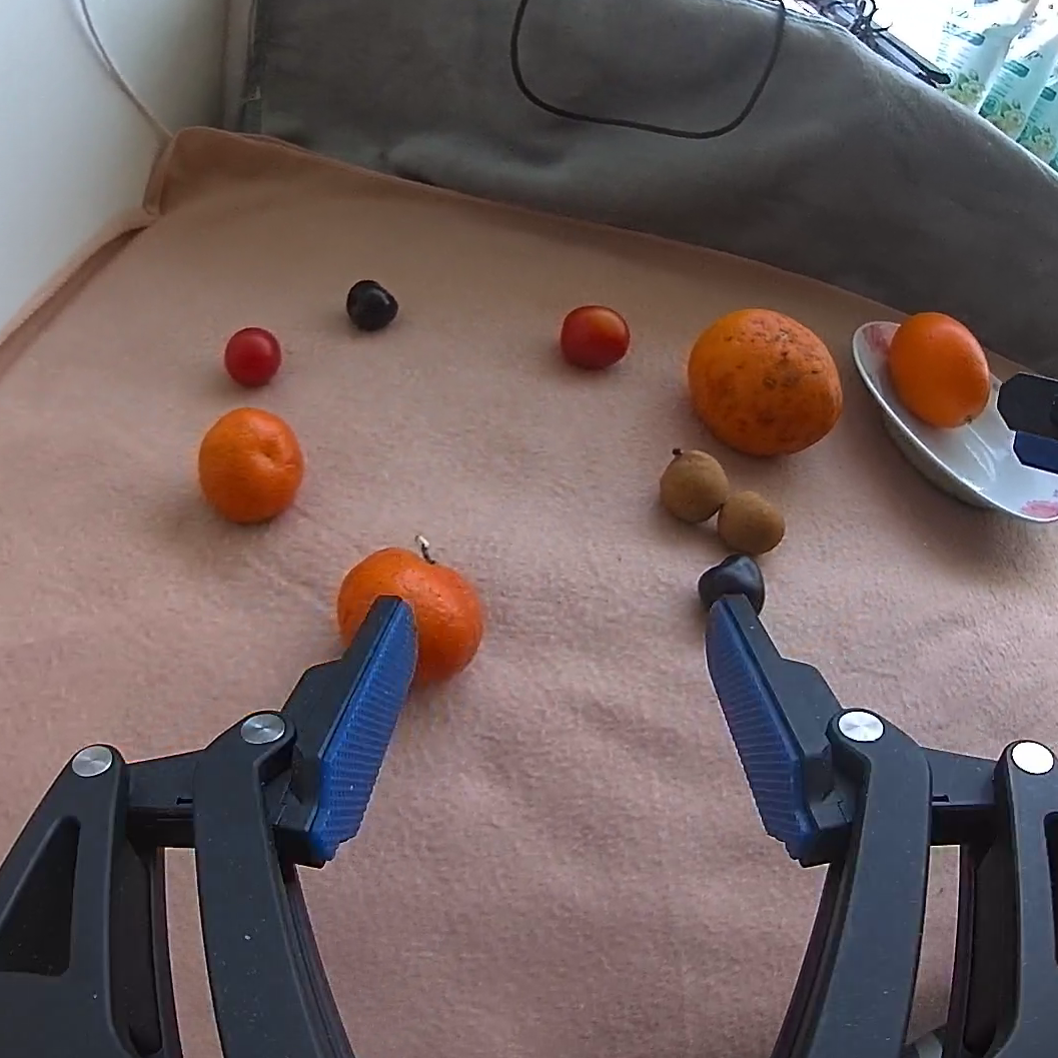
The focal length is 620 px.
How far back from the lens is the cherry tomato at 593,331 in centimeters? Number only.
28.8
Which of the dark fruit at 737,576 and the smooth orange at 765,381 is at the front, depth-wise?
dark fruit
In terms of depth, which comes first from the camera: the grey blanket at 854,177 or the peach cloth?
peach cloth
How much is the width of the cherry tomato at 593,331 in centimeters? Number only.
3.3
